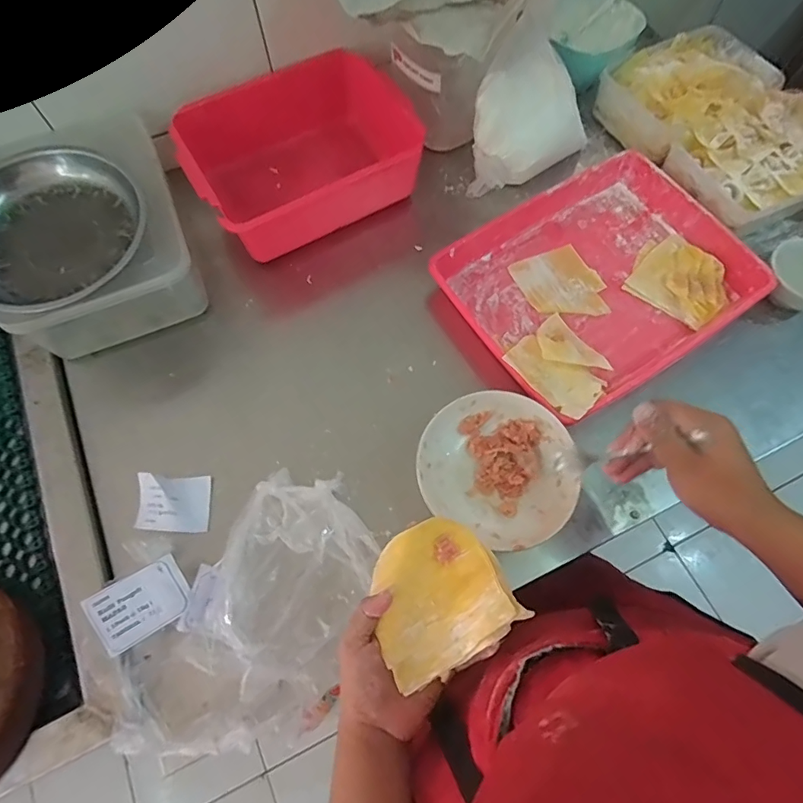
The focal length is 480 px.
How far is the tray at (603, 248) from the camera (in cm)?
62.1
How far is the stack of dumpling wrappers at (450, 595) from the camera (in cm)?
41.4
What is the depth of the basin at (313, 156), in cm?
66.8
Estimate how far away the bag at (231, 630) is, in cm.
46.9
